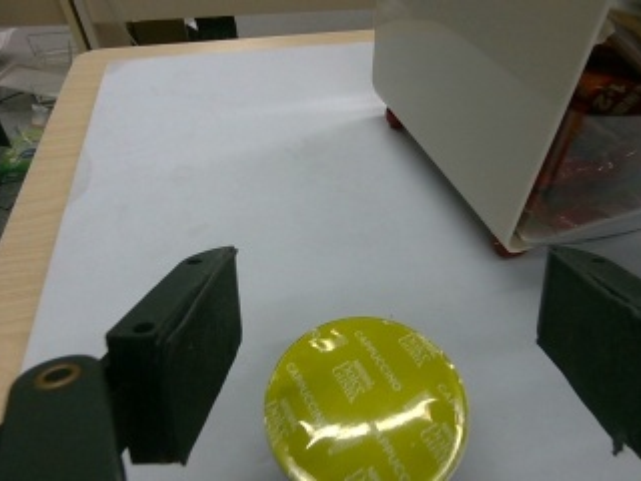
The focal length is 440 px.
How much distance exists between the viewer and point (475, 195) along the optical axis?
188 mm

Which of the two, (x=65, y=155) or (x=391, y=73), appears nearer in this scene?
(x=391, y=73)

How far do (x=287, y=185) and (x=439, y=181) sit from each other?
8.5cm

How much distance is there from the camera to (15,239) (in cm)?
24.2

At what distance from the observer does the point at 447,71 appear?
0.190 m

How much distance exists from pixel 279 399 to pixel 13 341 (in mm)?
144

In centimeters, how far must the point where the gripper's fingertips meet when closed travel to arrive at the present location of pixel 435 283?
8.2

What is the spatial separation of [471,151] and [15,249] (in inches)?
9.17

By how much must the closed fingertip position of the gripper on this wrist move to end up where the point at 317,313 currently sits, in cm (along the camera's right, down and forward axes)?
(-2.0, 2.2, 6.4)

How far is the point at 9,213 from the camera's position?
1.266m

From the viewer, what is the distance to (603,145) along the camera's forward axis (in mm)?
144

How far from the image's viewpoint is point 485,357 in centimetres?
16.0

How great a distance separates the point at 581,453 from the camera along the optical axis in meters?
0.134

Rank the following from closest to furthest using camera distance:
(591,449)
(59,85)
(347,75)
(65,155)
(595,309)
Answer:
(595,309) < (591,449) < (65,155) < (347,75) < (59,85)

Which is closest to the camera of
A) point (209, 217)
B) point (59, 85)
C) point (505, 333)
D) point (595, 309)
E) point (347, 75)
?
point (595, 309)

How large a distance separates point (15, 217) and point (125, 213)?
0.262 ft

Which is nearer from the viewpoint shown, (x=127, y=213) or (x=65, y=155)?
(x=127, y=213)

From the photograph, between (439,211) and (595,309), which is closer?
(595,309)

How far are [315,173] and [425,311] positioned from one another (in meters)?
0.108

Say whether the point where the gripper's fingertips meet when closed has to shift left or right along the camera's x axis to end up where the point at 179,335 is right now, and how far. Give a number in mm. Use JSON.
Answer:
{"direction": "left", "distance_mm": 42}

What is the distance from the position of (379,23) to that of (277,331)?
0.184 m

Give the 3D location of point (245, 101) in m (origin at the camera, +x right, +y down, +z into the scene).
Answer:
(-0.052, -0.098, 0.310)

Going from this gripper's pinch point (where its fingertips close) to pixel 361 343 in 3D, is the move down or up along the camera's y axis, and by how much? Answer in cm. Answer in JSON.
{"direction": "down", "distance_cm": 2.2}

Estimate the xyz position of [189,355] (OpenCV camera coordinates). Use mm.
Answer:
(-22, 20, 77)

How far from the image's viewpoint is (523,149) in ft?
0.499

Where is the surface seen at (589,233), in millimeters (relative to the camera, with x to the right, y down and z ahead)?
(118, -3, 180)

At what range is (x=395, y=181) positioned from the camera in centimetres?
24.0
